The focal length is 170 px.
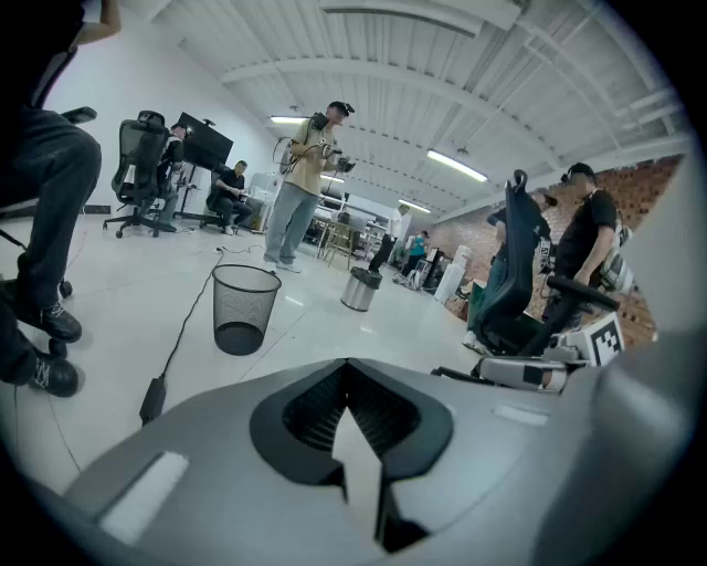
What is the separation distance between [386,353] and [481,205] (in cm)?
432.5

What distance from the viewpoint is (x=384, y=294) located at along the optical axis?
6.973 feet

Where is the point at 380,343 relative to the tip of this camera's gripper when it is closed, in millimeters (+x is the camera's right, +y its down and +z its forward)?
(178, 314, 830)

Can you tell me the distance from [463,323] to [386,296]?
1.310 m

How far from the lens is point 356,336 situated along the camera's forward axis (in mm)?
923

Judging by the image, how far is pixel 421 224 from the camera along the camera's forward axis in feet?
17.490

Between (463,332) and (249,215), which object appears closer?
(463,332)

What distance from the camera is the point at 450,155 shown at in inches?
99.42

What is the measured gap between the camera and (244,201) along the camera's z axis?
3.034 meters

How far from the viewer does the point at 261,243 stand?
2467 millimetres

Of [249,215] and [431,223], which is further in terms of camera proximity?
[431,223]

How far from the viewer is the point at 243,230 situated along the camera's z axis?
3.171 meters

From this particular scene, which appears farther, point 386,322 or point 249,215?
point 249,215

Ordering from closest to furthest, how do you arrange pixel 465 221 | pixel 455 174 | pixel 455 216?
pixel 455 174 < pixel 465 221 < pixel 455 216

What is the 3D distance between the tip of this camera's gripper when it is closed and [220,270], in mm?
581

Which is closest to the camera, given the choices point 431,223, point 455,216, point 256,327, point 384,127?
point 256,327

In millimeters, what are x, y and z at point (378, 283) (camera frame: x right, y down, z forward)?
(223, 18, 1254)

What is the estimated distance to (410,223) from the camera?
536.9 centimetres

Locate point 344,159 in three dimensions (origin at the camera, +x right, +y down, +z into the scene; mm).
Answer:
(-42, -1048, 1252)

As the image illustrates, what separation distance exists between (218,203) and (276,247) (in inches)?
71.94

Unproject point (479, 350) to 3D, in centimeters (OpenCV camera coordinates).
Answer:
(124.3, 66.4, 127.7)

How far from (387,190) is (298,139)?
4.852 metres

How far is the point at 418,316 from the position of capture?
1693 mm

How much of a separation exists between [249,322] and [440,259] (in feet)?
13.996

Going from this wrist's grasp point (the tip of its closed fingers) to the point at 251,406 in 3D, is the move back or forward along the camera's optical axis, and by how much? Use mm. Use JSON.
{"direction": "back", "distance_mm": 56}

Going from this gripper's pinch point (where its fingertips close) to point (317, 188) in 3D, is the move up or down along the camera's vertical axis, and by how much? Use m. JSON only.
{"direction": "up", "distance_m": 0.897}

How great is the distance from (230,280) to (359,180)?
5.998m
